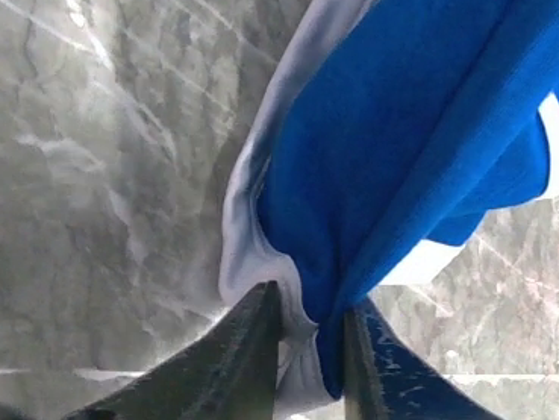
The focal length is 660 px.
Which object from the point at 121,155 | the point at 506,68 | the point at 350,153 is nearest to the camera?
the point at 506,68

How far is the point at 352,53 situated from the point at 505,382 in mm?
152

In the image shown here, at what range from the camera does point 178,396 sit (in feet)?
0.275

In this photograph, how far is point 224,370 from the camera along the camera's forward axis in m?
0.093

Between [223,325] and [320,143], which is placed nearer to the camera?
[223,325]

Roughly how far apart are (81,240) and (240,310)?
0.056 metres

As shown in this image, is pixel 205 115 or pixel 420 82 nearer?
pixel 420 82

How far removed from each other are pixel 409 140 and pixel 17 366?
10.3 cm

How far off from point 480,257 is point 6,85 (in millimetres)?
157

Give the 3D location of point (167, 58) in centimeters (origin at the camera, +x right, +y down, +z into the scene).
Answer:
(-2.8, -3.9, 17.1)

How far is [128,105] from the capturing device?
166mm

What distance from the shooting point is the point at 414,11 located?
0.129 metres

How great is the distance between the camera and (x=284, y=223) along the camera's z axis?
154 millimetres

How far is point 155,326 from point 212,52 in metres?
0.073

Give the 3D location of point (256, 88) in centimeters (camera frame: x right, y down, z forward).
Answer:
(-0.6, -3.3, 18.3)

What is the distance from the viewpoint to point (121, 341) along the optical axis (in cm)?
16.7

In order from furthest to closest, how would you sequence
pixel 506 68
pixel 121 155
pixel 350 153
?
pixel 121 155 > pixel 350 153 > pixel 506 68

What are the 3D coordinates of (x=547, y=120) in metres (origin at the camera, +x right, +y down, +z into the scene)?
(0.071, -0.024, 0.168)

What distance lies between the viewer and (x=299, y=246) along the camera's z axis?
152 millimetres

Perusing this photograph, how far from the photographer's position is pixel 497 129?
4.47 inches

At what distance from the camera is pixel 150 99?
0.554ft

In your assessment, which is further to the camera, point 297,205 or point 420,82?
point 297,205
